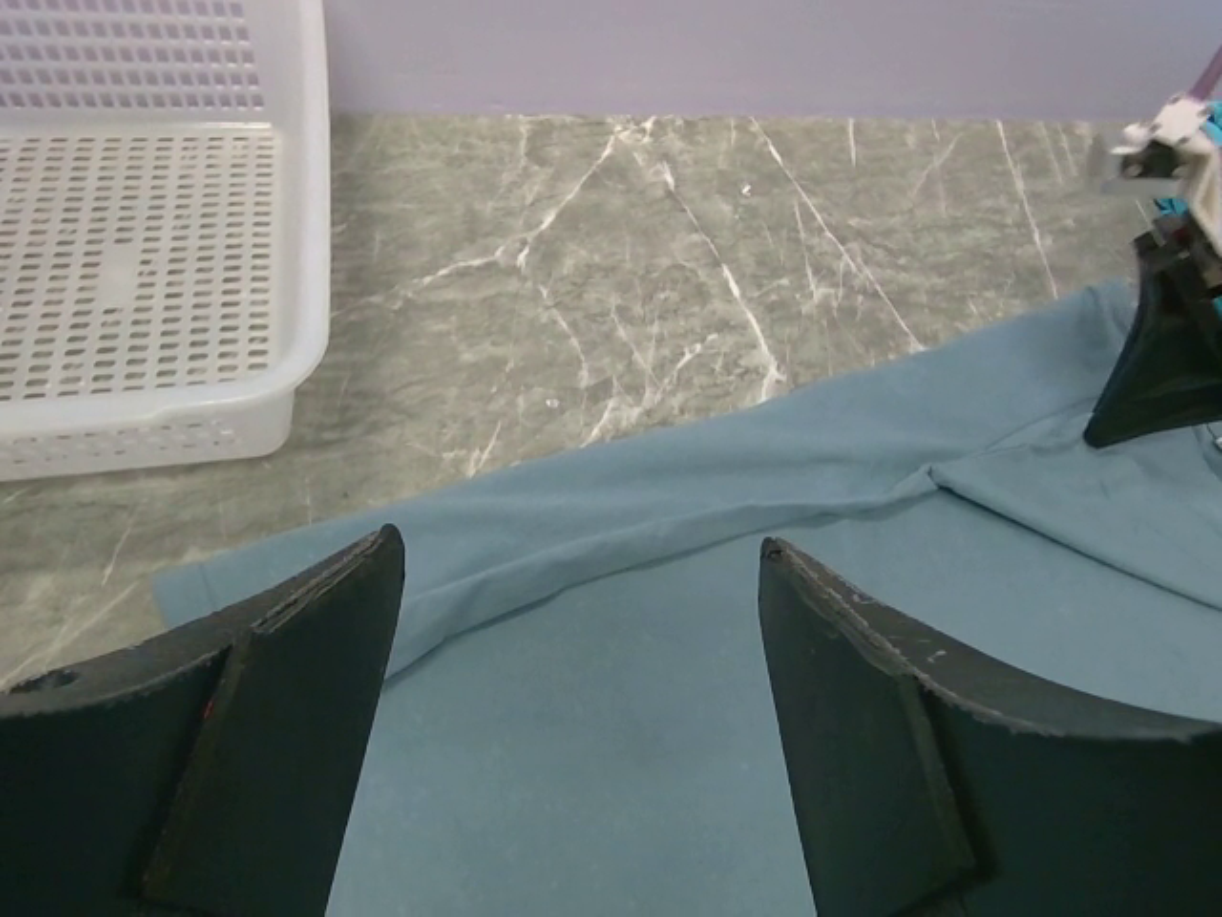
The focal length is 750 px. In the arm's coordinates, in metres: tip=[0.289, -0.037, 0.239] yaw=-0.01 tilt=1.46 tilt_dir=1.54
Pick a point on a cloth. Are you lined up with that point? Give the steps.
Cloth: at (579, 759)
Going straight down, the gripper lands at: (526, 771)
Error right in the picture ≈ 0.024 m
Error up in the picture ≈ 0.005 m
Picture right, in the arm's axes = (cos(yaw), sin(yaw)) = (cos(-0.01), sin(-0.01)) = (1.000, -0.010)
Picture up, in the arm's axes = (-sin(yaw), cos(yaw)) = (0.010, 1.000)
Move = error right · picture right + error up · picture up = 0.024 · (1.000, -0.010) + 0.005 · (0.010, 1.000) = (0.024, 0.005) m
Target = tip + move = (0.289, -0.037) + (0.024, 0.005) = (0.313, -0.032) m
Length of the move = √(0.024² + 0.005²) = 0.025 m
Lined up (within 0.02 m)? 0.025 ≥ 0.02, so no
